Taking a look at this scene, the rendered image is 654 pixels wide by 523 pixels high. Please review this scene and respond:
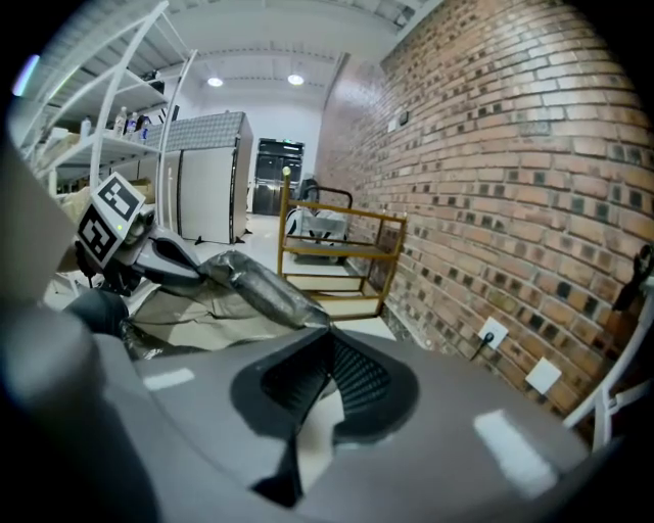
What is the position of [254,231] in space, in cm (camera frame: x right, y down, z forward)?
(-149.6, -52.4, 289.9)

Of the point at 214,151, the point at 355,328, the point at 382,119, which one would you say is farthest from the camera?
the point at 214,151

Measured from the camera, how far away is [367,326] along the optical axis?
91.9 centimetres

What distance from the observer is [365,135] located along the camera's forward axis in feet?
4.495

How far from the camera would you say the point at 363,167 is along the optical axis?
143.5cm

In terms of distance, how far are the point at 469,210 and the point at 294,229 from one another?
142.0cm

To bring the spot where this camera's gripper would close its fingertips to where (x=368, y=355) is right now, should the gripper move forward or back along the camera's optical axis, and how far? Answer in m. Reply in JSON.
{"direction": "back", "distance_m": 0.032}

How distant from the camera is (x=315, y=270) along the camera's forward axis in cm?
163.8

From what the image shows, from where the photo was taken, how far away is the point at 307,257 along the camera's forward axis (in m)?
1.876

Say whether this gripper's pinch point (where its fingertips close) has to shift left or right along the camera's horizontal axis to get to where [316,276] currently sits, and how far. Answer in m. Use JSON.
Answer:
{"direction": "left", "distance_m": 0.090}

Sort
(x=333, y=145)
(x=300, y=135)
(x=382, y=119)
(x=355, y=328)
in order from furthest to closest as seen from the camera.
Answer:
1. (x=300, y=135)
2. (x=333, y=145)
3. (x=382, y=119)
4. (x=355, y=328)

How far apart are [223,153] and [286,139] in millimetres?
4281

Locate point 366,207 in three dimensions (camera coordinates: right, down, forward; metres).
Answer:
(0.334, -0.456, 1.362)

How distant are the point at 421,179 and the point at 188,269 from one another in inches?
39.53

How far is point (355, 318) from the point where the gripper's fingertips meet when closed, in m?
0.957

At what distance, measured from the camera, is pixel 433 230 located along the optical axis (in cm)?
66.5

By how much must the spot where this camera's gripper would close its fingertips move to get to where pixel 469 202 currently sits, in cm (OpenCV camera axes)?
(56.9, -27.4, 37.2)

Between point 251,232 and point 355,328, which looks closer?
point 355,328

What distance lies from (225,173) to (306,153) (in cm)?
422.1

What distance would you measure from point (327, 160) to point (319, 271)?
2.637m

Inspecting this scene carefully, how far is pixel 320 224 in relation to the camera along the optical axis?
1.570 meters

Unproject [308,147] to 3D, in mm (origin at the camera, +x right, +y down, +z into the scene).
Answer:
(-777, -3931, 4832)

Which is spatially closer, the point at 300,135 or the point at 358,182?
the point at 358,182

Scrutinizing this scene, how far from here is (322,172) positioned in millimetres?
3553

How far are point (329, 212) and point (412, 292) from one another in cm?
127.2

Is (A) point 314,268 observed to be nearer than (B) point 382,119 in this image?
No

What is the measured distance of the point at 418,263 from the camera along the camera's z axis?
0.759 meters
